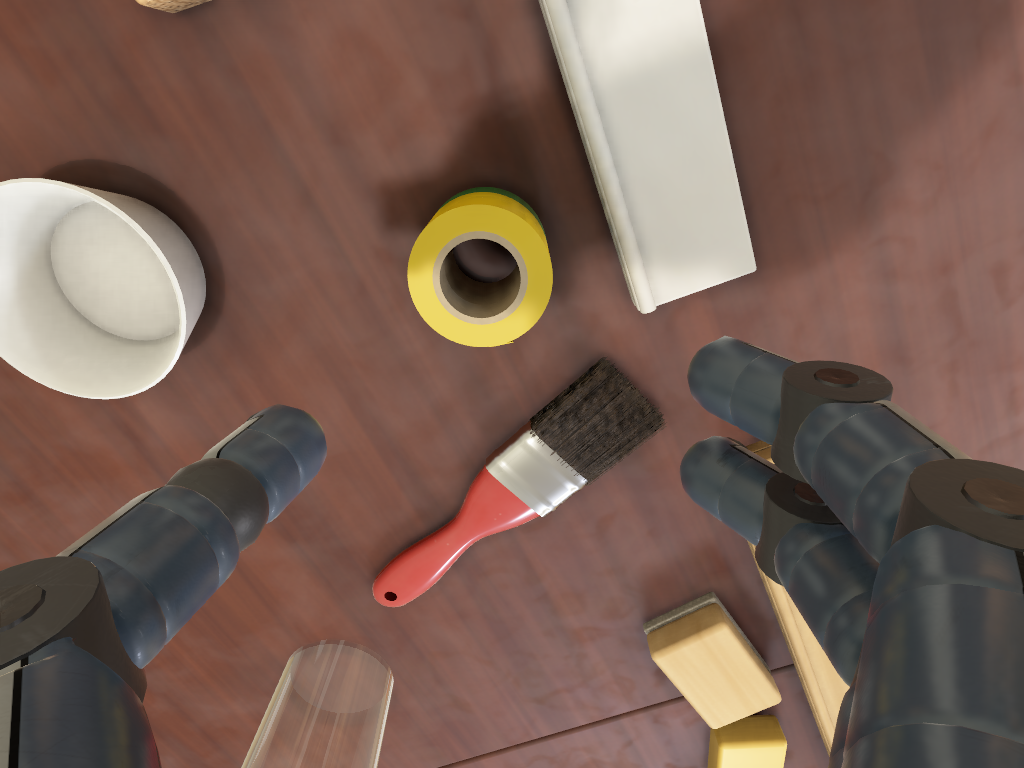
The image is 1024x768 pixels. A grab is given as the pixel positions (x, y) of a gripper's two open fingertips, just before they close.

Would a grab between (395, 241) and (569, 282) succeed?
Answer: Yes

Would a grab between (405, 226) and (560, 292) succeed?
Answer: Yes

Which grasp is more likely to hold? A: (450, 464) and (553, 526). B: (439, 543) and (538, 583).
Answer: A

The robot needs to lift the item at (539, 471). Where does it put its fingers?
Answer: [[456, 465], [533, 528]]

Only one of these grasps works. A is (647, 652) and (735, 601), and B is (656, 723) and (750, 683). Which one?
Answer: A

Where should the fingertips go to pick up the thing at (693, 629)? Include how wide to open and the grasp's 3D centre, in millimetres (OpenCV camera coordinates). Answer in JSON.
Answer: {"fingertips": [[661, 679], [775, 643]], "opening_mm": 83, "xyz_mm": [146, 197, 420]}

